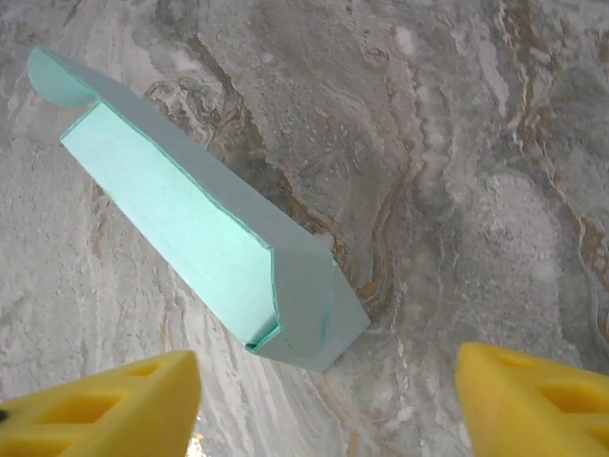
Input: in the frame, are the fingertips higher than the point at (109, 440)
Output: Yes.
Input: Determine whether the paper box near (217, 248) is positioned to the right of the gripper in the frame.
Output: No.
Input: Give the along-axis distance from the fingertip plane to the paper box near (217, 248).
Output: The along-axis distance from the fingertips to the paper box near (217, 248) works out to 5.2 cm.
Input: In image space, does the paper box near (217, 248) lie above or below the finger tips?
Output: The paper box near (217, 248) appears above the finger tips in the image.
